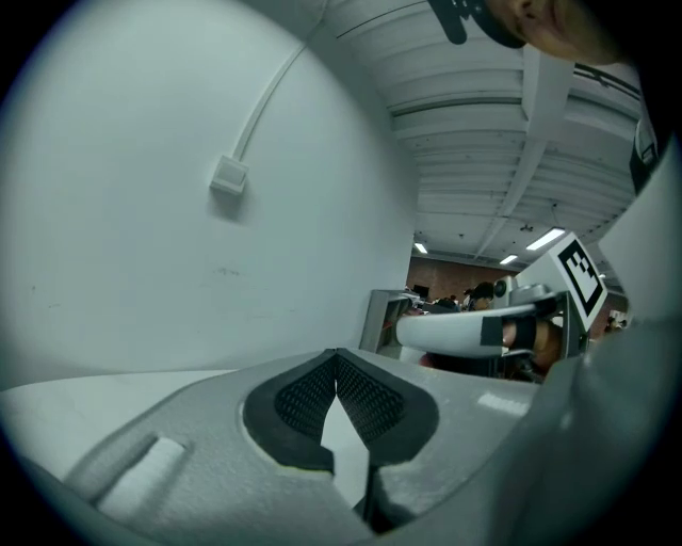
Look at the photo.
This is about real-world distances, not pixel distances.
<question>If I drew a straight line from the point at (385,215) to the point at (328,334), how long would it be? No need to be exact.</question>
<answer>~1.0 m.</answer>
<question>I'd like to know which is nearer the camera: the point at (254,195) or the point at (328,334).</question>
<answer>The point at (254,195).</answer>
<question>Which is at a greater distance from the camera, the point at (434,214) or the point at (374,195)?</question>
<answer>The point at (434,214).</answer>
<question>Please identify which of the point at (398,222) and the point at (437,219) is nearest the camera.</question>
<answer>The point at (398,222).</answer>
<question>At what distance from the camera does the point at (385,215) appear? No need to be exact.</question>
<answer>~1.2 m.</answer>
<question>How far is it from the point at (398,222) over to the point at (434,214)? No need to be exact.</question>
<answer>~2.5 m.</answer>
